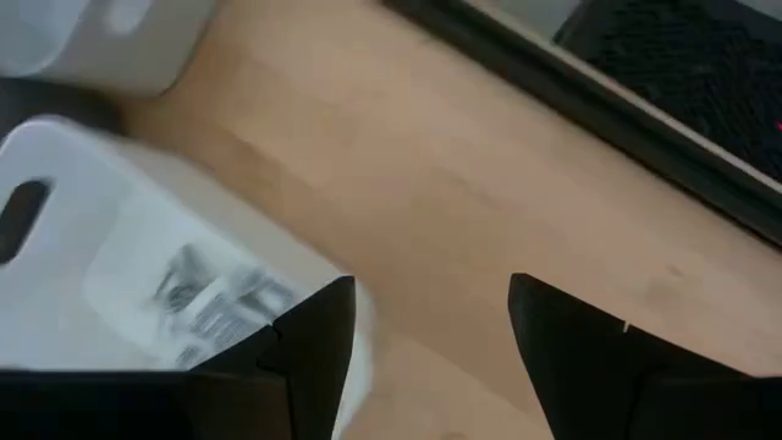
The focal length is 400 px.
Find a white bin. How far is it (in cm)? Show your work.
Pixel: (135, 207)
Edges: (25, 243), (301, 243)
Size in pixels = 301 - 25 = 276 px
True size ≈ 15.7 cm
Distance from the camera = focal length × true size / size in pixels = 400 × 15.7 / 276 = 22.8 cm
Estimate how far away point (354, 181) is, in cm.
23.6
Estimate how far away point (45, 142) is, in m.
0.190
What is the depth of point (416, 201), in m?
0.234
